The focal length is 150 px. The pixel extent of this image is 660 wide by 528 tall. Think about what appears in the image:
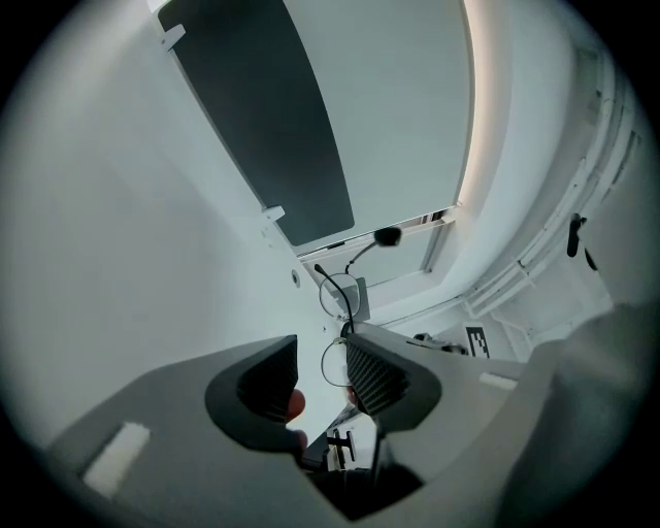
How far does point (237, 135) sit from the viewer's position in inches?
10.17

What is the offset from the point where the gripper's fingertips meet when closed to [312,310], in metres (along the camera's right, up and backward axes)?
(-0.078, -0.144, -0.489)

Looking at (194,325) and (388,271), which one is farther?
(388,271)

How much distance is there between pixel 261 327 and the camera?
0.272 meters

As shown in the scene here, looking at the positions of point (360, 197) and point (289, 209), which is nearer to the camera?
point (289, 209)

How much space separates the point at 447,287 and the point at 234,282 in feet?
6.593

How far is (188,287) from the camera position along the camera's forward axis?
153 millimetres

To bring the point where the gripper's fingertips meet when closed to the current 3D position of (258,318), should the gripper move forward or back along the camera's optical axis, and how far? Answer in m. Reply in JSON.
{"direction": "forward", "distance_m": 0.164}

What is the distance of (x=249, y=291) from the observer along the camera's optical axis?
0.273 m

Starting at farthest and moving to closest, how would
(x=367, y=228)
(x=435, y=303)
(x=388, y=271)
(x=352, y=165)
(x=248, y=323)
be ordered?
1. (x=435, y=303)
2. (x=388, y=271)
3. (x=367, y=228)
4. (x=352, y=165)
5. (x=248, y=323)

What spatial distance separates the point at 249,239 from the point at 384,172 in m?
0.644

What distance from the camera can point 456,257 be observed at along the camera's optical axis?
3.557 ft

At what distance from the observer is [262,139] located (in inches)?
11.01

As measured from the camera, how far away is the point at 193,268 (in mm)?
168

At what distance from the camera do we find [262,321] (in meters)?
0.282

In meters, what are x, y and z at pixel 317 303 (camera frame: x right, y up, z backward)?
(-0.061, -0.190, -0.680)

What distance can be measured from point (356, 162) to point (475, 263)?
1653mm

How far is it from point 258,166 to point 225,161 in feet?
0.260

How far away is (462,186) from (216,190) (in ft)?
4.158

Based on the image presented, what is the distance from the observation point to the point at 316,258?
1055 millimetres

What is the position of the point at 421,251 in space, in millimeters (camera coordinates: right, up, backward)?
(804, 92, -1264)

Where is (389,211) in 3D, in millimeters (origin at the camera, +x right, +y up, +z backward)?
(327, 277, -814)

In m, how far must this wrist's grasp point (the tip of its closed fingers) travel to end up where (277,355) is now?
0.048

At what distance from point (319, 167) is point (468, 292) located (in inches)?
120.76

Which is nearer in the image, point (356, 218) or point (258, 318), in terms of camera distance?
point (258, 318)

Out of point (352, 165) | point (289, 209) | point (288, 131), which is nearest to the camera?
point (288, 131)

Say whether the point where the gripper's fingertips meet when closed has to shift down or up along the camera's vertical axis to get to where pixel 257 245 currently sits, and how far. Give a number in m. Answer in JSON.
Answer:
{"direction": "up", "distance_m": 0.090}
